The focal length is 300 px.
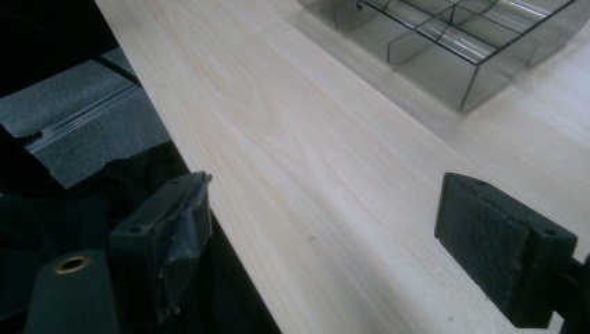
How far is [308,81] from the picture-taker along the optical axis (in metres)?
0.23

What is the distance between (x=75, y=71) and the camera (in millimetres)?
1379

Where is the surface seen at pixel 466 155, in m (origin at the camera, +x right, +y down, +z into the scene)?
(0.101, -0.007, 0.176)

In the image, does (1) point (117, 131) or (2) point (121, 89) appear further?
(2) point (121, 89)

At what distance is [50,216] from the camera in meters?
0.28

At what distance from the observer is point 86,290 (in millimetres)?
55

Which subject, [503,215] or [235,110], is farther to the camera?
[235,110]

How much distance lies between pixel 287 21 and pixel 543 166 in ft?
0.73

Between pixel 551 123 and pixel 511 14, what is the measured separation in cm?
10.5

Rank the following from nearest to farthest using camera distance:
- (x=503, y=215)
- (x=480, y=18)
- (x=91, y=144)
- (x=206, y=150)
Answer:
(x=503, y=215)
(x=206, y=150)
(x=480, y=18)
(x=91, y=144)

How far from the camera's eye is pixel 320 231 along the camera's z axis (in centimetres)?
16.5

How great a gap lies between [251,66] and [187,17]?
115mm

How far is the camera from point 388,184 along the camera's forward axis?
6.84 inches

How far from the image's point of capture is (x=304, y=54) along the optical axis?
24.4 cm

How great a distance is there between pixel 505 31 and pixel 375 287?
0.21 meters

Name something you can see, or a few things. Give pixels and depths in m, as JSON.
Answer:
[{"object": "box", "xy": [452, 41], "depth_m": 0.223}]

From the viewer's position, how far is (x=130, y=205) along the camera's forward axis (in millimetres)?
299

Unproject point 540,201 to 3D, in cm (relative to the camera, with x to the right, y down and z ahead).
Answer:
(12.8, 1.7, 15.6)
